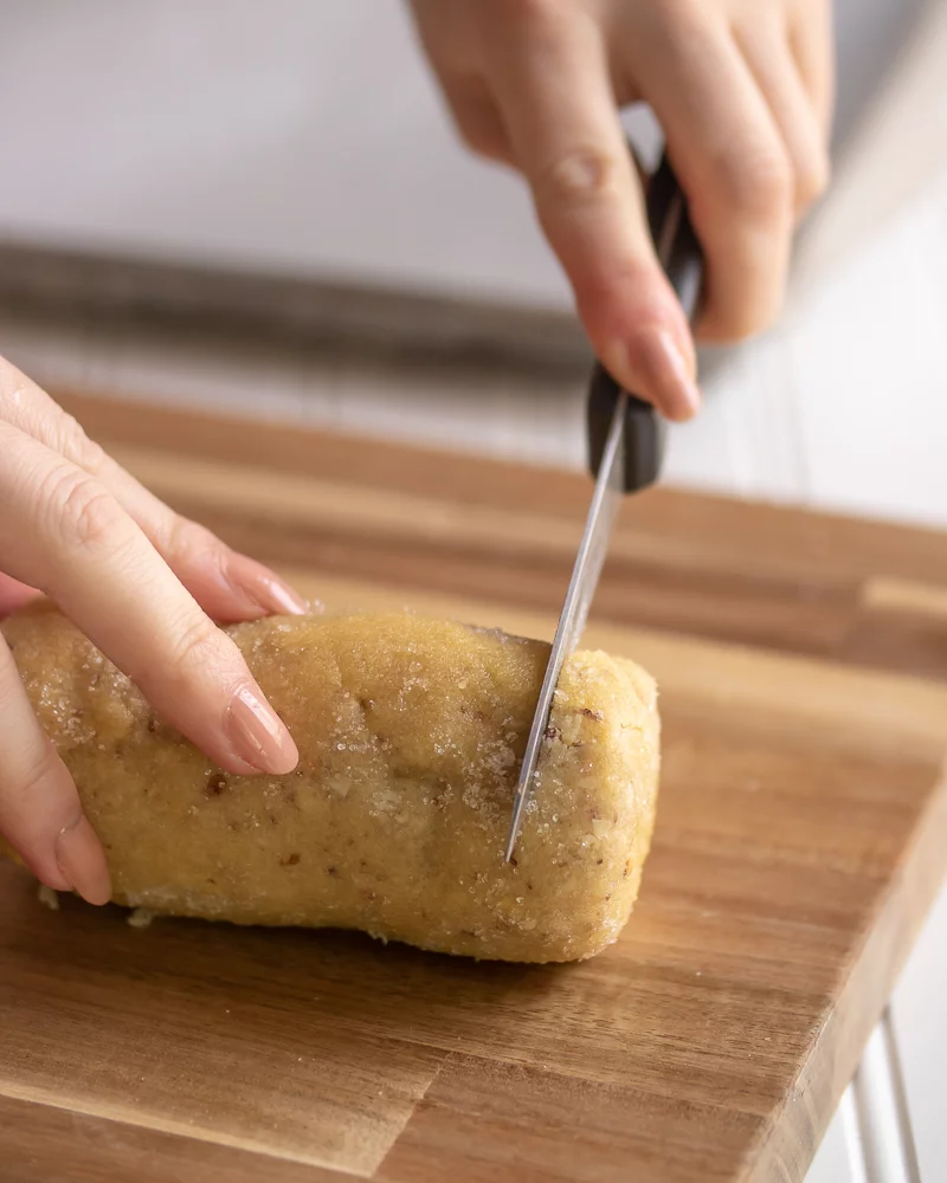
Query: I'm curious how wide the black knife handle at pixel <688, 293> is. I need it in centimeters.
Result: That'd be about 2.0 cm.
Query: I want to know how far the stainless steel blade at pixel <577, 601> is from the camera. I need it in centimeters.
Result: The depth is 38.2 cm.
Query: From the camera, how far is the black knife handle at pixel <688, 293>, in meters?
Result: Its depth is about 0.432 m.
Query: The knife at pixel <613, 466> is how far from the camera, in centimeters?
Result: About 40.5 cm from the camera.
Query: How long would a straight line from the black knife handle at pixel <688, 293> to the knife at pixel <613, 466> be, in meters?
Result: Looks like 0.047 m.
